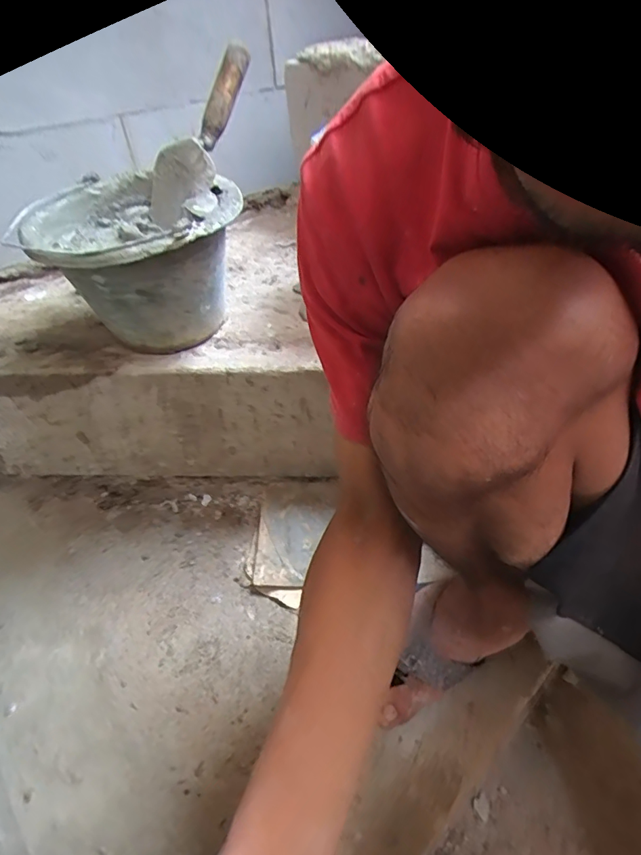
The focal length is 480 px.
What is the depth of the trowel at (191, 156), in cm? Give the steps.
Endpoints: (229, 44), (173, 228)
True size ≈ 25.3 cm
Size in the image = √((229 − 173)² + (228 − 44)²) = 192 px
Distance from the camera = focal length × true size / size in the image = 480 × 25.3 / 192 = 63.2 cm
